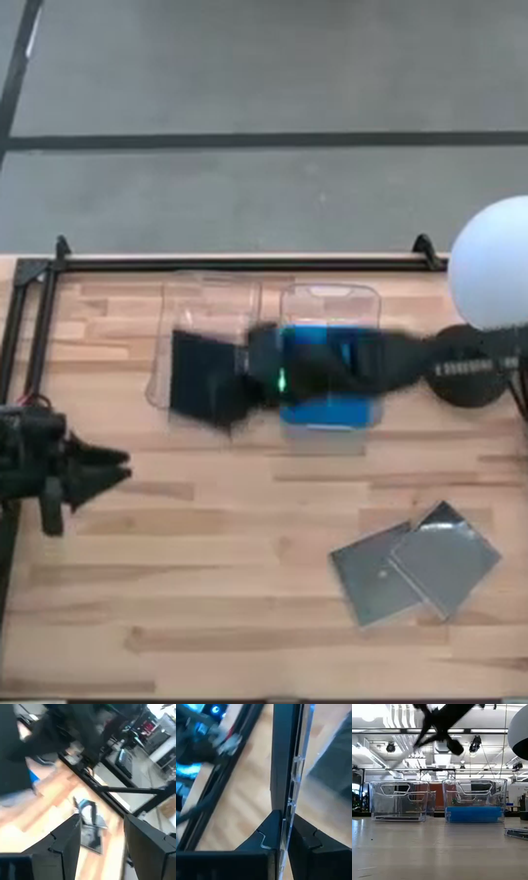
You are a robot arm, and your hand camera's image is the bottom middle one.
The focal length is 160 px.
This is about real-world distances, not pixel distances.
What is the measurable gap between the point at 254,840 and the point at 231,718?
545mm

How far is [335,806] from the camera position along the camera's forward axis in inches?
10.81

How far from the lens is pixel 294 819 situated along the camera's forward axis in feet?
0.284

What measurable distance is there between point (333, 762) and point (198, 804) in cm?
39.4

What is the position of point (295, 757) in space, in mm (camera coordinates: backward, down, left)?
(-77, -17, -15)

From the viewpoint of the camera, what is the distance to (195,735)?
0.389 m

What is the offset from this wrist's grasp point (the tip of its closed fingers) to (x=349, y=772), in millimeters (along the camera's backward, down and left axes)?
(-154, -51, -131)

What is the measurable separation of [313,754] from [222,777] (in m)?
0.275

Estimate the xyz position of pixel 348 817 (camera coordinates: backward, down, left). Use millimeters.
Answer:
(-259, 42, -140)

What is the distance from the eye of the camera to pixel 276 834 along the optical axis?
0.071 metres

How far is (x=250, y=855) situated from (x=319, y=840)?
0.127 ft

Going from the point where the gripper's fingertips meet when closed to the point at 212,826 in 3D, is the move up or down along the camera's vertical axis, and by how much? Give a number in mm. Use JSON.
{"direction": "down", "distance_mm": 85}

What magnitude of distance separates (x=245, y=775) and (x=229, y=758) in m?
0.074

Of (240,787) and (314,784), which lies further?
(240,787)

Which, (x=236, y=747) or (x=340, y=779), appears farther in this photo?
(x=236, y=747)

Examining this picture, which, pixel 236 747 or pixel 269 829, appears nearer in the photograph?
pixel 269 829

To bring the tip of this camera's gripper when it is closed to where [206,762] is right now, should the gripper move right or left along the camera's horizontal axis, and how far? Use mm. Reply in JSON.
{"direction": "left", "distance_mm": 169}

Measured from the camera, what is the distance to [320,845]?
60 mm

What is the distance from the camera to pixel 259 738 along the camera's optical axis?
1.429 feet

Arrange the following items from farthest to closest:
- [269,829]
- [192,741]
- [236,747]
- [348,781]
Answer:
1. [236,747]
2. [192,741]
3. [348,781]
4. [269,829]

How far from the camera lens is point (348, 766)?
0.267 m

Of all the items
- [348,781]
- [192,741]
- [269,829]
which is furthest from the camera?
[192,741]

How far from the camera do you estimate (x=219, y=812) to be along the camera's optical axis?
0.480 metres

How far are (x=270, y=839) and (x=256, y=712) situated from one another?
0.462 metres

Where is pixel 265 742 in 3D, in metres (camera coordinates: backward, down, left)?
(-0.417, -0.129, -0.003)

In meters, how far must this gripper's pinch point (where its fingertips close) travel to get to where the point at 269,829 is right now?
0.035

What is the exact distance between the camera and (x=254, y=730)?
45.4 centimetres
